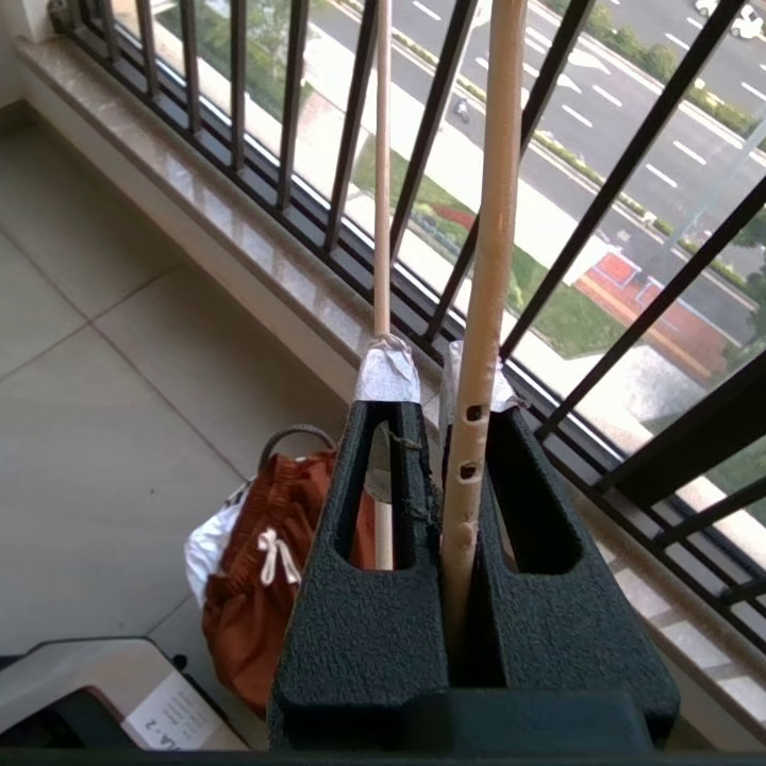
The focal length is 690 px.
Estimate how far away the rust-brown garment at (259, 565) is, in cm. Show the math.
Physical size ≈ 30.9 cm
Endpoints: (226, 685), (289, 458)
Size in the image = √((289 - 226)² + (685 - 458)²) = 236 px
Distance from the camera = focal length · physical size / size in the image = 690 · 30.9 / 236 = 90.3 cm
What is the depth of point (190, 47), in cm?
118.4
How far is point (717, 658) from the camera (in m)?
1.037
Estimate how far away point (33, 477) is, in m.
1.318
